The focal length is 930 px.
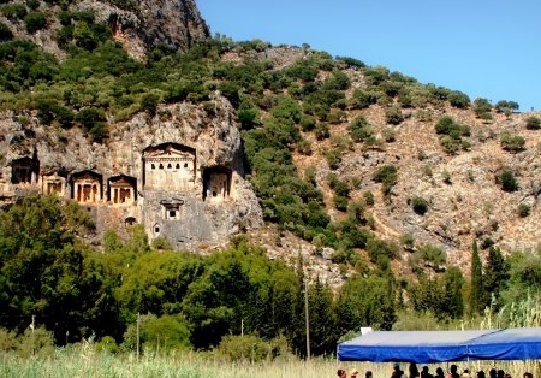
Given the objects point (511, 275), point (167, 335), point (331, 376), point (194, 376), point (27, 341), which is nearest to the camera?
point (194, 376)

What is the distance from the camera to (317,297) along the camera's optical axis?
6117cm

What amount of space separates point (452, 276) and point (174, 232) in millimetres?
23165

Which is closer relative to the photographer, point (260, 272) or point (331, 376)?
point (331, 376)

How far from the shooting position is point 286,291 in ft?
210

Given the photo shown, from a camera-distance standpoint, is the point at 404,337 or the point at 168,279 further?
the point at 168,279

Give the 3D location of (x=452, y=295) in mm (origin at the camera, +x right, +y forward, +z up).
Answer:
(13156, 66998, -7686)

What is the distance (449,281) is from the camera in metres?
71.5

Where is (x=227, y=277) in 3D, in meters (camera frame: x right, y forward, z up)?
(-2.97, 65.05, -6.16)

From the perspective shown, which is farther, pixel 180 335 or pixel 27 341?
pixel 180 335

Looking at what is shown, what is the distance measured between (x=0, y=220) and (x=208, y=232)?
1891cm

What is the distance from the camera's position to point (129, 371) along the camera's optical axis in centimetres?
2839

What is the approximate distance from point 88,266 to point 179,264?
9.14 metres

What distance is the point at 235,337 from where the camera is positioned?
5337 cm

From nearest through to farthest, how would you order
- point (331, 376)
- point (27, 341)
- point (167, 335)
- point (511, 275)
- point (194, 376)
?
point (194, 376)
point (331, 376)
point (27, 341)
point (167, 335)
point (511, 275)

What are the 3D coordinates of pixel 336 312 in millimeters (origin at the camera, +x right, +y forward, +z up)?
(4308, 61173, -8105)

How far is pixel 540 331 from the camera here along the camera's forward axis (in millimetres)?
29485

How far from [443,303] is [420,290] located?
4.31 m

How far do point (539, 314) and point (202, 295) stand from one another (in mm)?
28781

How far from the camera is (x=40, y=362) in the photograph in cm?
2822

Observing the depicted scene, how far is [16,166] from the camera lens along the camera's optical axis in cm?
7851

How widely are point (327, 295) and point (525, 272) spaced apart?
13.9m

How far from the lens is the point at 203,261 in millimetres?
65685
